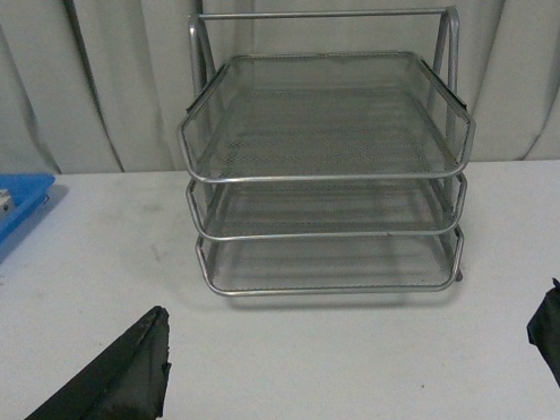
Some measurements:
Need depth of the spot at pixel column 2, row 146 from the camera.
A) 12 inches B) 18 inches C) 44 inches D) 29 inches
D) 29 inches
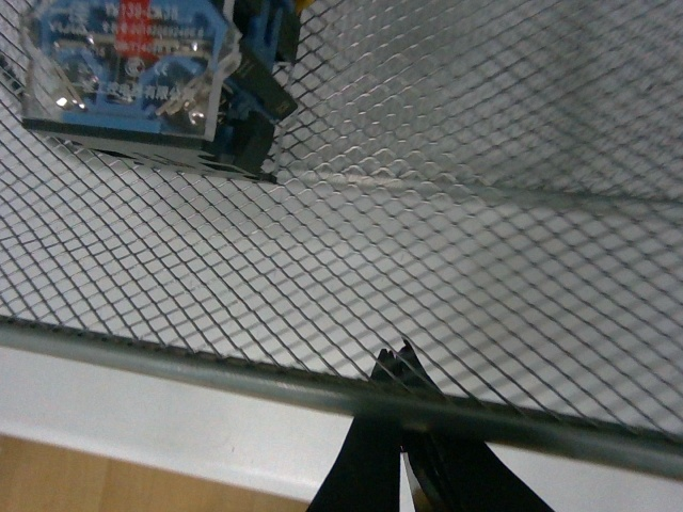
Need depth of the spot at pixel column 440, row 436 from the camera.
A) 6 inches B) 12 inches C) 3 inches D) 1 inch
C) 3 inches
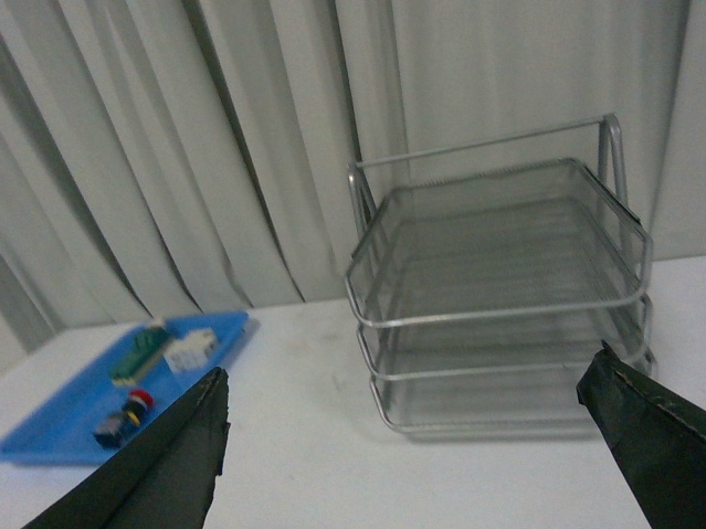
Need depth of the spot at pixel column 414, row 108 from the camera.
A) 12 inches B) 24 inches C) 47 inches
B) 24 inches
